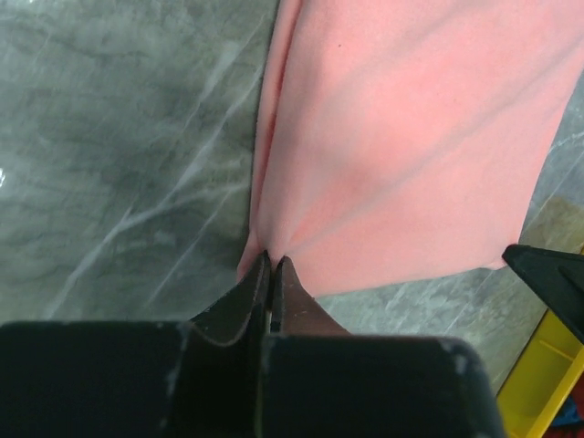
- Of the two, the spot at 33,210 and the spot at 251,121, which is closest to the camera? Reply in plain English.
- Going with the spot at 33,210.
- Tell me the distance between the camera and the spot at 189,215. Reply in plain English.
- It's roughly 5.6 inches from the lens.
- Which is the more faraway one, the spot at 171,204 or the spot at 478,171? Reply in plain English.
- The spot at 478,171 is the farther one.
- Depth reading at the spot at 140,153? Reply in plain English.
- The camera is 4.8 inches from the spot at 140,153.
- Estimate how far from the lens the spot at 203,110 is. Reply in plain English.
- Around 5.1 inches.
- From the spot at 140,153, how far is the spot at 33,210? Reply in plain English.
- About 1.5 inches apart.
